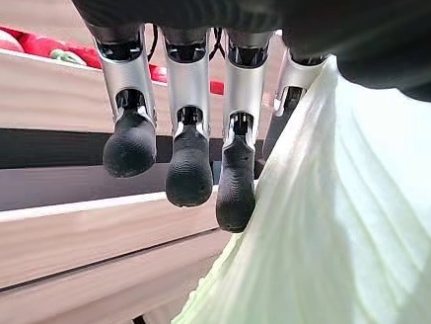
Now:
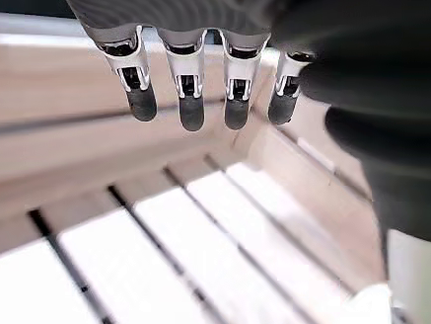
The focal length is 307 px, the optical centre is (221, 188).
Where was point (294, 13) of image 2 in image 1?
on the gripper
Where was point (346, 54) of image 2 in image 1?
on the gripper
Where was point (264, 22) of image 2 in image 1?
on the gripper
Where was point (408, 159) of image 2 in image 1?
on the gripper
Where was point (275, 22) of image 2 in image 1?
on the gripper
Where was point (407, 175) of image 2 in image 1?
on the gripper
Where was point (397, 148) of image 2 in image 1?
on the gripper
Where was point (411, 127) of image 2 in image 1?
on the gripper
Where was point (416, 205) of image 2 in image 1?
on the gripper
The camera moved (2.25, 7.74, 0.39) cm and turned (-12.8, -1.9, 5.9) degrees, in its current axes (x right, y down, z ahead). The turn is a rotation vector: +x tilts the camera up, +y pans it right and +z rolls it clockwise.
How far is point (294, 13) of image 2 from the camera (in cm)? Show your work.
Same point in image 1: it moves with the camera, so can't triangulate
Estimated depth ≈ 6.2 cm
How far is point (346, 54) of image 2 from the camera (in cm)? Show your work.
Same point in image 1: it moves with the camera, so can't triangulate
Estimated depth ≈ 6.1 cm
